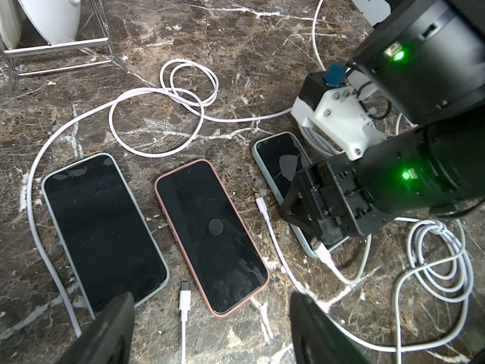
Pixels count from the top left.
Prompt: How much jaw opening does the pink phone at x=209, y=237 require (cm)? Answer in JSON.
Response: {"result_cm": 7.5}

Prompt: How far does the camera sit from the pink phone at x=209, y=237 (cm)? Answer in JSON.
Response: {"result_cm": 26.0}

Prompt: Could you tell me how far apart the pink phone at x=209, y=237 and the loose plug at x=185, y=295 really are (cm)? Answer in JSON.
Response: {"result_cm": 5.8}

